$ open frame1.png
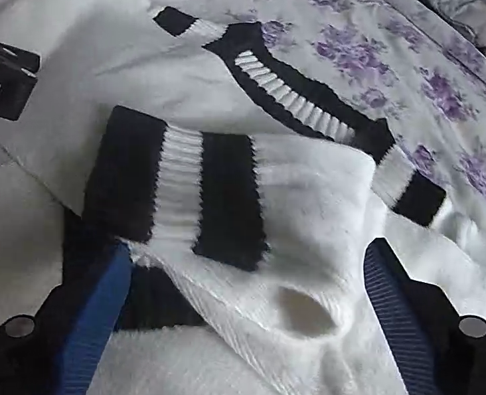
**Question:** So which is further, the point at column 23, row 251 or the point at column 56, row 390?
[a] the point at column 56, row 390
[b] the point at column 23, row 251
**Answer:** [b] the point at column 23, row 251

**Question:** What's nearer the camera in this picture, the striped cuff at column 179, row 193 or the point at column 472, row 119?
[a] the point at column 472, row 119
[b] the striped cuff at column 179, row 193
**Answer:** [b] the striped cuff at column 179, row 193

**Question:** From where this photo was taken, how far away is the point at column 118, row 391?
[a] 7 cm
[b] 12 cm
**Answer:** [b] 12 cm

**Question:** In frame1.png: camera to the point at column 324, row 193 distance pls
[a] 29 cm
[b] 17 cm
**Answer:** [b] 17 cm

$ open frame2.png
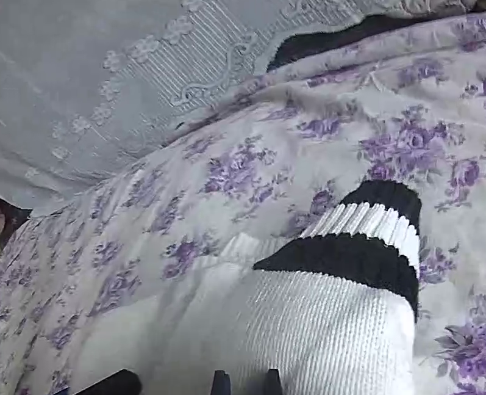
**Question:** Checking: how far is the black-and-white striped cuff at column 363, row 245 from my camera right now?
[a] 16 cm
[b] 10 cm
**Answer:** [a] 16 cm

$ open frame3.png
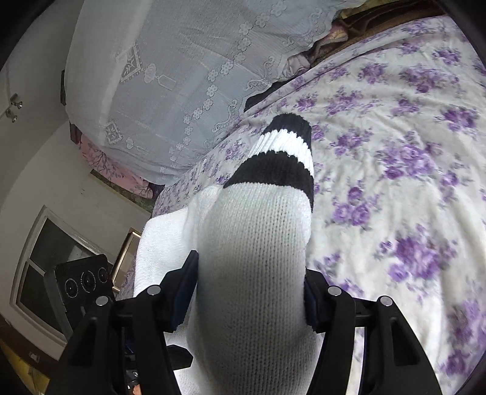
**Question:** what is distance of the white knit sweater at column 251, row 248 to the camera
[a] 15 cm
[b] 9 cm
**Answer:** [b] 9 cm

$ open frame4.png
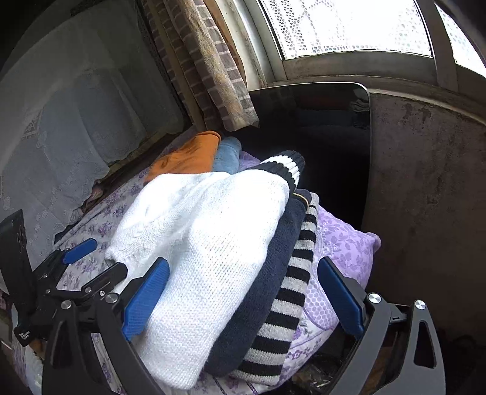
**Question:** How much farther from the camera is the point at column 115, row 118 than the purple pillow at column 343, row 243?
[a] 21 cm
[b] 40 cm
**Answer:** [b] 40 cm

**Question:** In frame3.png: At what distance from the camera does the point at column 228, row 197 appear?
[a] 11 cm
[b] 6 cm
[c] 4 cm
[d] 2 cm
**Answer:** [a] 11 cm

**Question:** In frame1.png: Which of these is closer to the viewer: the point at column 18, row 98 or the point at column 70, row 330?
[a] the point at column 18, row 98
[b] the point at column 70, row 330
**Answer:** [b] the point at column 70, row 330

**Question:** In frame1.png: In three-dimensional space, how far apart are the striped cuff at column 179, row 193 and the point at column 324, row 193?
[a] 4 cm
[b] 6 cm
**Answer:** [b] 6 cm

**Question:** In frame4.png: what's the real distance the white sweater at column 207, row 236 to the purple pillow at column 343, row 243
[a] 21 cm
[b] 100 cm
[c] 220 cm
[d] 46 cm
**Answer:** [a] 21 cm

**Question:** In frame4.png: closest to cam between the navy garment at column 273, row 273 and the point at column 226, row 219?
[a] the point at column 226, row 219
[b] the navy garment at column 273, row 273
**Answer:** [a] the point at column 226, row 219

